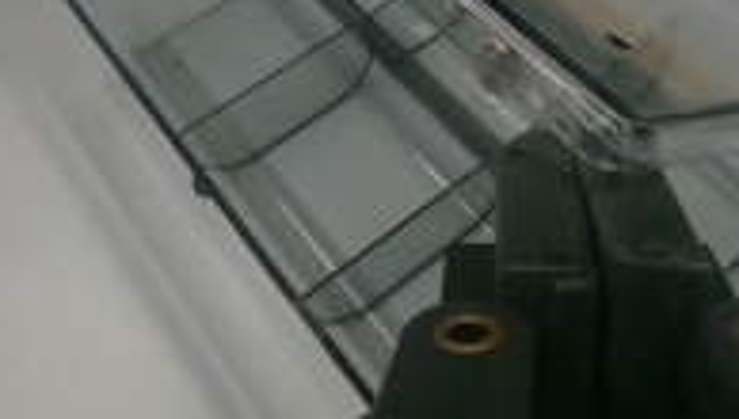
Seen from the camera, point (180, 257) lies at a depth of 9 inches.
From the lens, point (180, 59) is about 10 inches away.
The camera's distance to point (276, 112) comes out to 9 inches.
